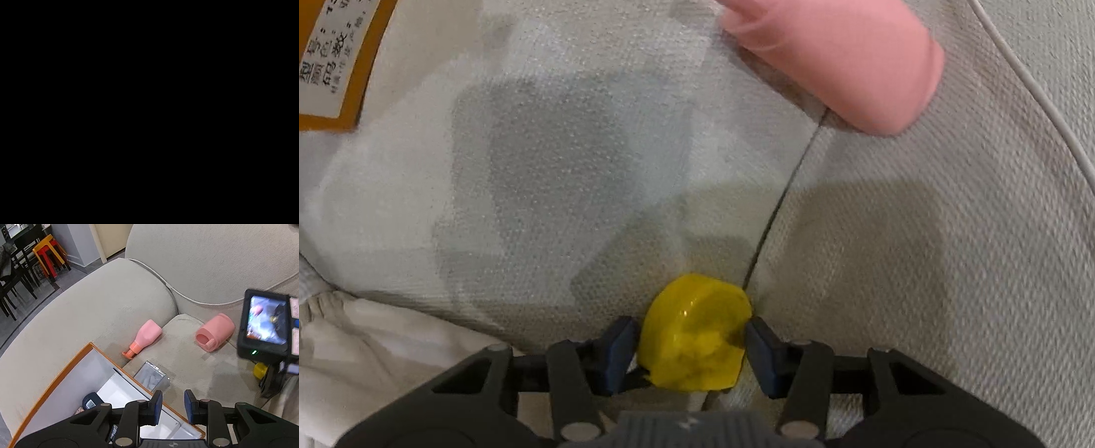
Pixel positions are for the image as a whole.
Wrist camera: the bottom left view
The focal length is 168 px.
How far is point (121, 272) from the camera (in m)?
0.411
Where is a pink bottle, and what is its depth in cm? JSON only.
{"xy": [144, 339], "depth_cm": 35.2}
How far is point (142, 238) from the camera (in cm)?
36.3
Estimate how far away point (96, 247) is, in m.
1.449
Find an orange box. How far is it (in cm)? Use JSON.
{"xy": [50, 390], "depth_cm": 21.0}
